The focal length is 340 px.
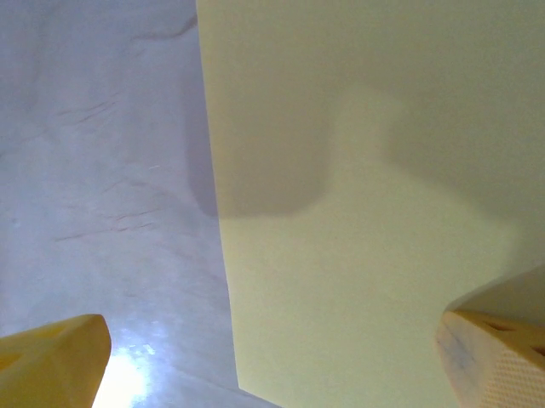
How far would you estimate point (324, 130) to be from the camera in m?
0.085

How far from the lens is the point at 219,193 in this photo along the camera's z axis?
0.354ft

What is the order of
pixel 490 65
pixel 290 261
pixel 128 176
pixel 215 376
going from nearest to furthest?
pixel 490 65, pixel 290 261, pixel 128 176, pixel 215 376

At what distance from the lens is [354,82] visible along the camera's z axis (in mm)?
78

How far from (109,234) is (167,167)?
0.052 metres

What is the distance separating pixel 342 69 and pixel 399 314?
2.63 inches

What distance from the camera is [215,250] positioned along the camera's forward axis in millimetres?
118

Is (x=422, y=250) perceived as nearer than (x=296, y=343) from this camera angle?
Yes

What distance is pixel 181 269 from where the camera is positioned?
13.0cm

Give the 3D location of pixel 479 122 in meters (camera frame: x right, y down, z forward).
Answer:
(0.044, -0.017, 0.069)

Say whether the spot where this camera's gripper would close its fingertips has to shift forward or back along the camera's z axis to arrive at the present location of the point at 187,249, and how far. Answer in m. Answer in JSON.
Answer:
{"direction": "forward", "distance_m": 0.032}

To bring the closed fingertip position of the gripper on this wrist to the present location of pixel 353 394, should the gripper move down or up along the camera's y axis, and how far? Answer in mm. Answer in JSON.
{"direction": "down", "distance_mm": 30}

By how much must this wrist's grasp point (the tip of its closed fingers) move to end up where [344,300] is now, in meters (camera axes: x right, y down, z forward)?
(0.021, -0.007, 0.007)

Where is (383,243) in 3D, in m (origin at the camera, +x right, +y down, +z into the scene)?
(0.030, 0.010, 0.087)

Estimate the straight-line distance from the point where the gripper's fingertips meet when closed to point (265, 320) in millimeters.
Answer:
27

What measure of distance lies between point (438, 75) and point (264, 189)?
52 millimetres

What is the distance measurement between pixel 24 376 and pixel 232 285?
6.6 centimetres

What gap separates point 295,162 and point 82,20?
86 mm

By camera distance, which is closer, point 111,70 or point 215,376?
point 111,70

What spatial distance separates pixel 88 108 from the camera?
121mm

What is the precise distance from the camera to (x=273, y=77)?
0.086m

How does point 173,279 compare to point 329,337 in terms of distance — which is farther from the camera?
point 173,279

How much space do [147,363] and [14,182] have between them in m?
0.114

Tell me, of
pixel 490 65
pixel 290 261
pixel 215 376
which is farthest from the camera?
pixel 215 376

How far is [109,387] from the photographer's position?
20.2cm

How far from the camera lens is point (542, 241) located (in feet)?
0.235

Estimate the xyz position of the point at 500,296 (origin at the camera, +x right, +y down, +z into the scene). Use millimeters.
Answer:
(55, 22, 79)
